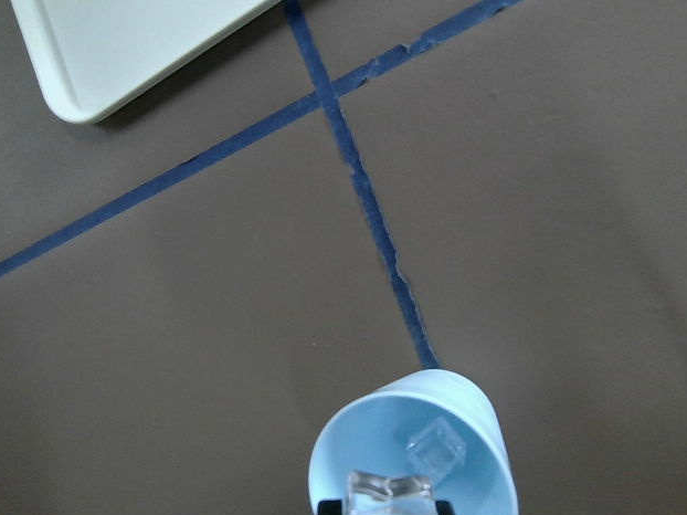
1. At what distance from the camera does the spot at [645, 59] appear?
A. 8.9 centimeters B. 23.4 centimeters C. 14.4 centimeters
B
2. The spot at [292, 460] is how far from the camera?
A. 4.9 centimeters B. 8.9 centimeters C. 16.3 centimeters D. 29.7 centimeters
D
3. distance from camera to the spot at [583, 72]?
A. 24.2 centimeters B. 11.6 centimeters
A
